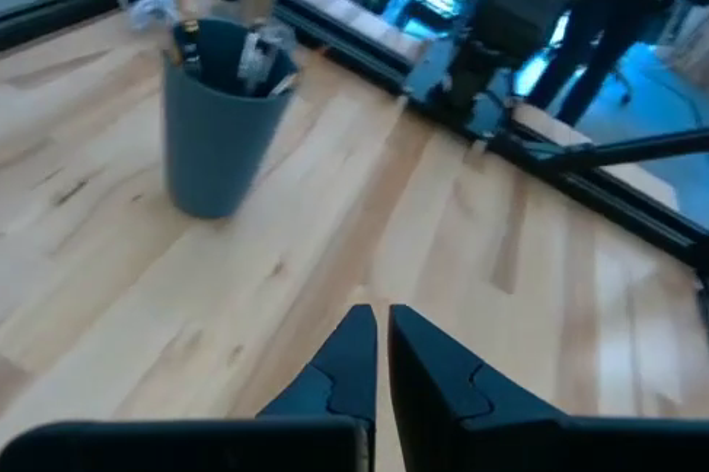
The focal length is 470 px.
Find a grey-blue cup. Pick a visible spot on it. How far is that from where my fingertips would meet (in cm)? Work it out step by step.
Where the fingertips would meet: at (383, 328), depth: about 11.0 cm
Grey-blue cup: at (222, 123), depth: about 27.8 cm
Forward = object depth - fingertip depth = 27.8 - 11.0 = 16.8 cm
Right of the fingertips: about -7.9 cm
Down from the fingertips: about -9.2 cm
Straight-line distance = sqrt(forward^2 + right^2 + down^2) = sqrt(16.8^2 + (-7.9)^2 + (-9.2)^2) = 20.7 cm
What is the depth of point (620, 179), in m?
0.62
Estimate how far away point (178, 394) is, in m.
0.28
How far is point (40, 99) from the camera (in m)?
0.38
